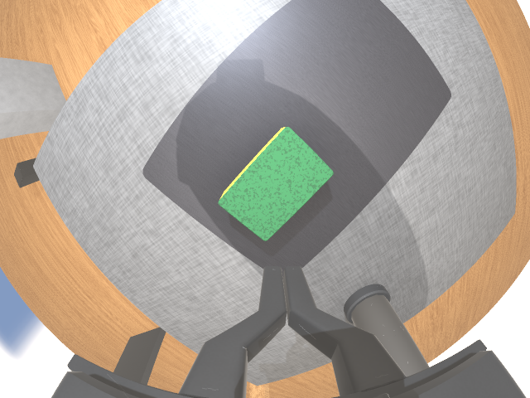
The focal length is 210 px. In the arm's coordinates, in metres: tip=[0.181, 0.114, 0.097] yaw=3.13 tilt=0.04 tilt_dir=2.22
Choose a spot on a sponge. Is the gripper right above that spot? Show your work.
Sponge: at (275, 184)
Spot straight below the gripper: (269, 196)
Error right in the image ≈ 0.006 m
Error up in the image ≈ 0.012 m
Image right, in the arm's axes = (cos(yaw), sin(yaw)) = (cos(3.13), sin(3.13)) = (-1.000, 0.012)
Image up, in the arm's axes = (-sin(yaw), cos(yaw)) = (-0.012, -1.000)
Move = error right * image right + error up * image up = 0.006 * (-1.000, 0.012) + 0.012 * (-0.012, -1.000) = (-0.006, -0.012) m
Goal = tip + move = (0.181, 0.114) + (-0.006, -0.012) = (0.175, 0.102) m
Length of the move = sqrt((-0.006)^2 + (-0.012)^2) = 0.013 m
Lined up (within 0.02 m)? 0.013 < 0.02, so yes
